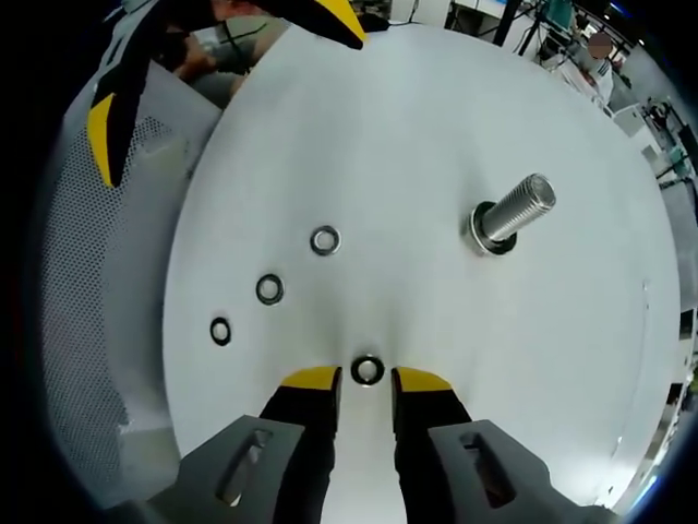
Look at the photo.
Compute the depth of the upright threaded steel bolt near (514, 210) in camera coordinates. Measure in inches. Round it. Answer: Estimated at 4 in.
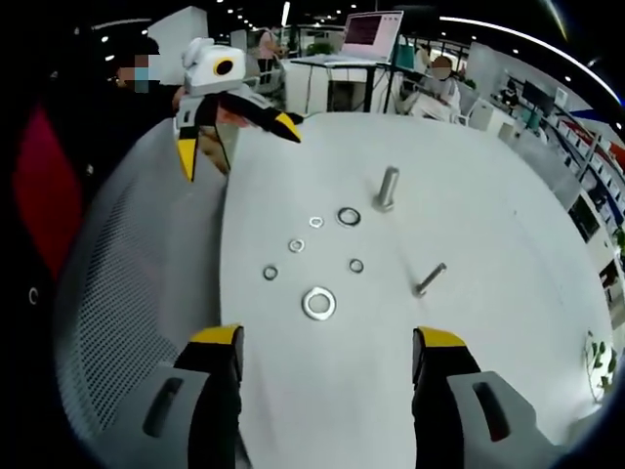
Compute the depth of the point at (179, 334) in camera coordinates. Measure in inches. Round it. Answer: Estimated at 6 in.
